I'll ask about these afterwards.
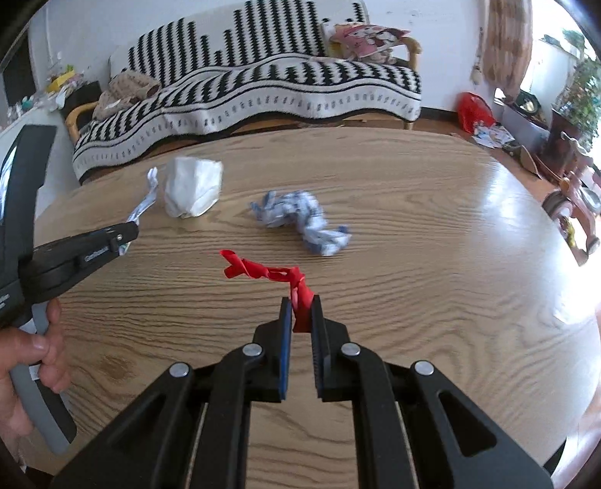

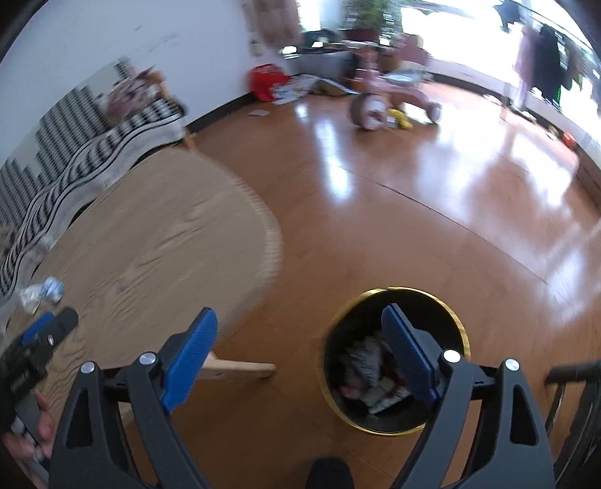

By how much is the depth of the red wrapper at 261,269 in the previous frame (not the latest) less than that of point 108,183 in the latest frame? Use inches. 25.0 inches
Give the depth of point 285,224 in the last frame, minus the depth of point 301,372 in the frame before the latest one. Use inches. 28.4 inches
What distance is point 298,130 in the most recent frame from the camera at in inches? 52.5 inches
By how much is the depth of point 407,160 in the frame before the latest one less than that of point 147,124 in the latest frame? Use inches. 19.9 inches
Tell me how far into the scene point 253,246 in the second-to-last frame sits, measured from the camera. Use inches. 8.5 inches
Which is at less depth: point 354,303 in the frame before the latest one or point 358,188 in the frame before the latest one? point 354,303 in the frame before the latest one
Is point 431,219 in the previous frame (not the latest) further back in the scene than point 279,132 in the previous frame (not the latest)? no
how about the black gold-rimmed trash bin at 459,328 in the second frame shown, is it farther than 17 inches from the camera no
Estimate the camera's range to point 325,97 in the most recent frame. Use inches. 66.9 inches
